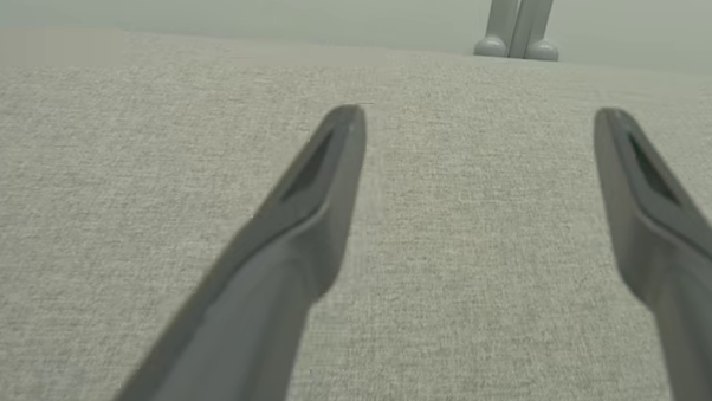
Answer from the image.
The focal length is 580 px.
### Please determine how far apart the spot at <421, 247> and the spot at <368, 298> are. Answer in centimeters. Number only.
3.2

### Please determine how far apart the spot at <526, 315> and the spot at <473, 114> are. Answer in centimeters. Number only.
13.5

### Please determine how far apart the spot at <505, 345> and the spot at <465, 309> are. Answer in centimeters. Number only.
2.0

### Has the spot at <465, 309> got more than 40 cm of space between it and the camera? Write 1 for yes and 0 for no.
0

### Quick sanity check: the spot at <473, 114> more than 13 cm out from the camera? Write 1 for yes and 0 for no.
1

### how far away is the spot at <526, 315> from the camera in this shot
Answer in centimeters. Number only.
21.9

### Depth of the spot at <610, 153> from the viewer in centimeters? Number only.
8.8

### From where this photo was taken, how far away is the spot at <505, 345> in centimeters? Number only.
21.1

